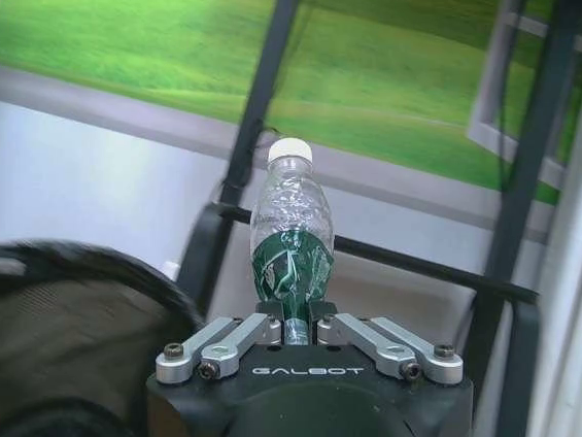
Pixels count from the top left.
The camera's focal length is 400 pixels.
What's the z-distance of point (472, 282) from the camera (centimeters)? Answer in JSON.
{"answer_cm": 57.6}

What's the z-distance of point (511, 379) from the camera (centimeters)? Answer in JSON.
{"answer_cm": 60.3}

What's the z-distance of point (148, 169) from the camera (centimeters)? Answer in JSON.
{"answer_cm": 92.0}

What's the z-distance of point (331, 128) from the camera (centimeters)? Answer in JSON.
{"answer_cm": 89.8}

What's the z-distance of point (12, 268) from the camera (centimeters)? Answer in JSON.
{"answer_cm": 31.5}

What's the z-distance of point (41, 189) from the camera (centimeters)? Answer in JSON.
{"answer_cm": 93.5}

